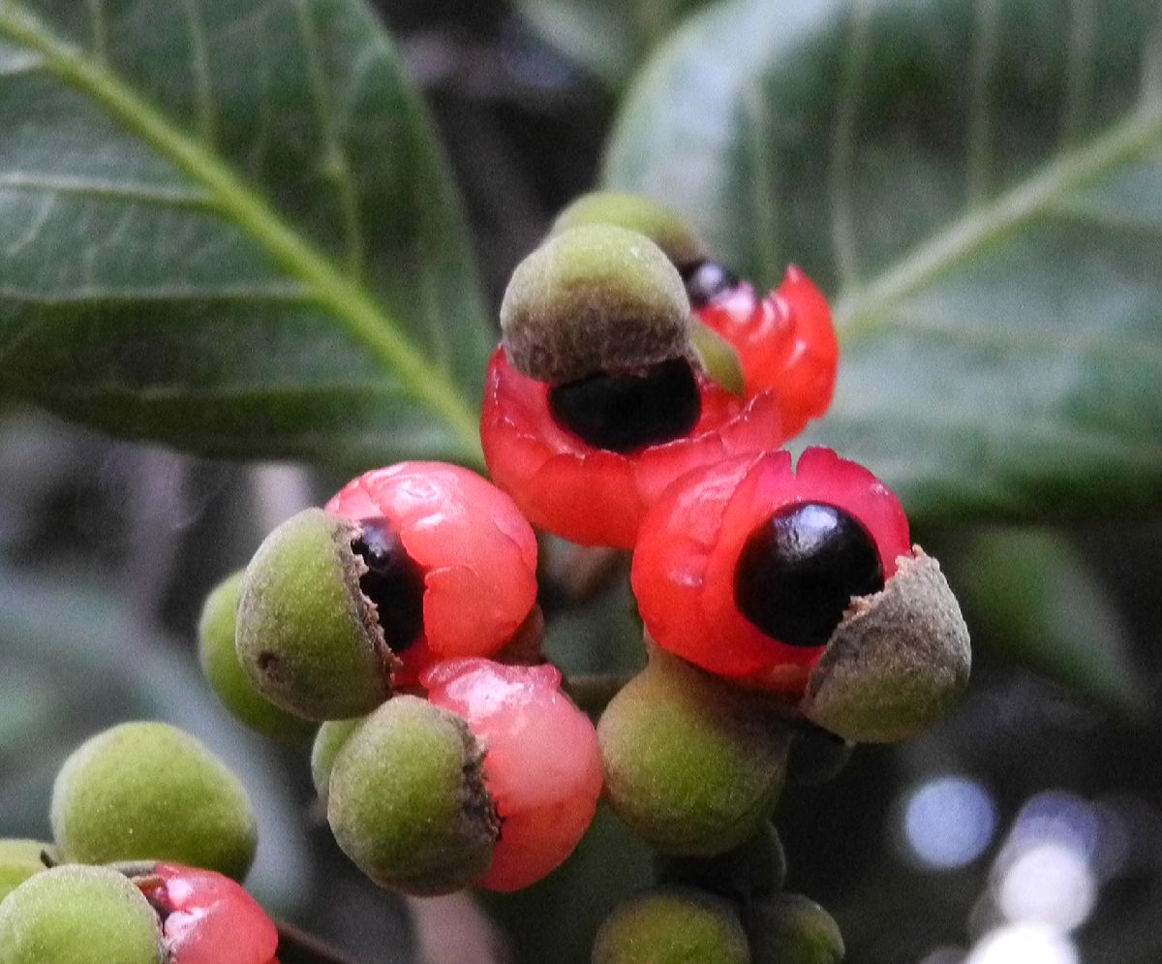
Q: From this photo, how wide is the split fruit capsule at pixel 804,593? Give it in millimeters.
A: 10 mm
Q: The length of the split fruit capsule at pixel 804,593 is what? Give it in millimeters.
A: 15 mm
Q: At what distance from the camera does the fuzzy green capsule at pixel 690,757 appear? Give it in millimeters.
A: 89 mm
